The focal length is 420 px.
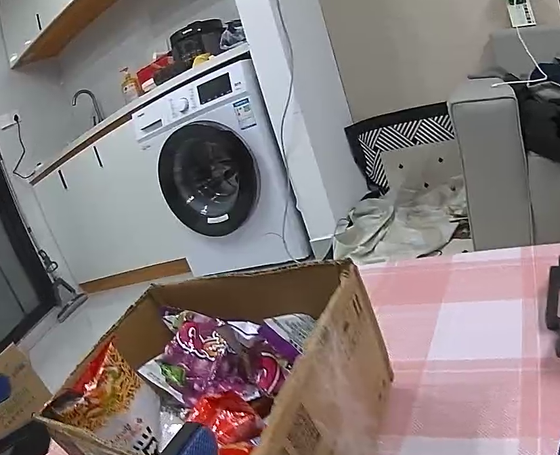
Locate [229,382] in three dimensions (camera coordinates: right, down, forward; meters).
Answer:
(-0.040, 0.110, 0.289)

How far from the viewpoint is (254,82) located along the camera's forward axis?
1994 mm

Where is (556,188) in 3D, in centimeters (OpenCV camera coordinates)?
(88.5, -16.7, 114.7)

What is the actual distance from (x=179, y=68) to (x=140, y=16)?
812 millimetres

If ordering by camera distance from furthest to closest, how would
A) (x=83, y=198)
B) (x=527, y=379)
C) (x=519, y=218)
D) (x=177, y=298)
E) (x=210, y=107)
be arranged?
(x=83, y=198) → (x=210, y=107) → (x=519, y=218) → (x=177, y=298) → (x=527, y=379)

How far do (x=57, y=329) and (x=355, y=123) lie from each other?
2543 millimetres

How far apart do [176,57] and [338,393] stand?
2.47 meters

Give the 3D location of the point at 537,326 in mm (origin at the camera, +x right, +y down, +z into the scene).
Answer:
(225, 81, 307)

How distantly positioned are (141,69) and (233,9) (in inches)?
27.10

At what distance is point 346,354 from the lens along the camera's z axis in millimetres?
236

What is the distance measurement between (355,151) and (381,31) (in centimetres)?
77.5

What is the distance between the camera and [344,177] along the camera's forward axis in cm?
231.7

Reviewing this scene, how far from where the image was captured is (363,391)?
0.817ft

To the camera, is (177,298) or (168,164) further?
(168,164)

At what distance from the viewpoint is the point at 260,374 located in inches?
11.10

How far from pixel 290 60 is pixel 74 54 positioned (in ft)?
7.25

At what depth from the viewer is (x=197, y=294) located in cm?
36.9

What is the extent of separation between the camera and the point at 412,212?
211.9 cm

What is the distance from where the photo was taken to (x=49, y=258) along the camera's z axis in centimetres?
302.5

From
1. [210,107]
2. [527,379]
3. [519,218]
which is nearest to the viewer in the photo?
[527,379]

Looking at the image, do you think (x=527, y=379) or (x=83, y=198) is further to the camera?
(x=83, y=198)

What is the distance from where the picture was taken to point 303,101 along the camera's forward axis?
199.7cm

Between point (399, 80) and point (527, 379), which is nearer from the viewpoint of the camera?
point (527, 379)
